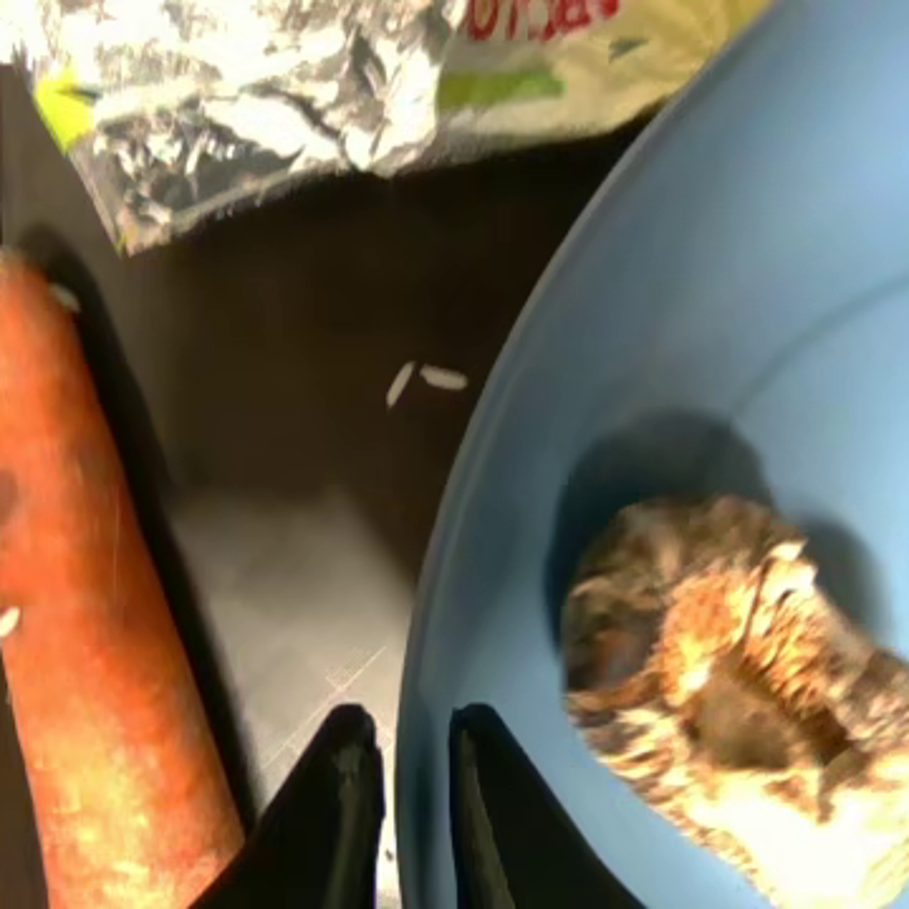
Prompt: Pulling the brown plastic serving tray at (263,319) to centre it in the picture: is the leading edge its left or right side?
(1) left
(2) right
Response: 2

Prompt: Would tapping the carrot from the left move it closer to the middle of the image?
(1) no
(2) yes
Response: 2

